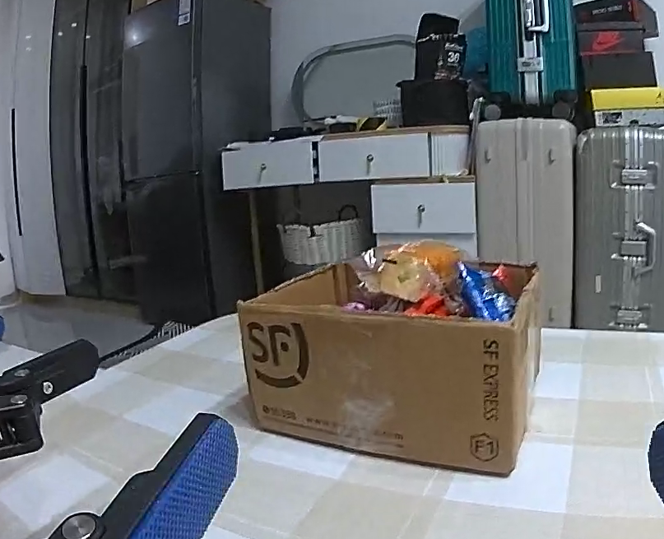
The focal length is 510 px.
From where the camera stands, is pixel <601, 490> or pixel <356, 114> closer? pixel <601, 490>
Hey, which is nearer the camera, pixel <448, 225> or pixel <205, 217>? pixel <448, 225>
Not the pixel distance, the real one: how far is pixel <601, 490> from pixel <31, 220>? about 11.1 feet
How far off is pixel <119, 192> from pixel <70, 79>? about 2.6 feet
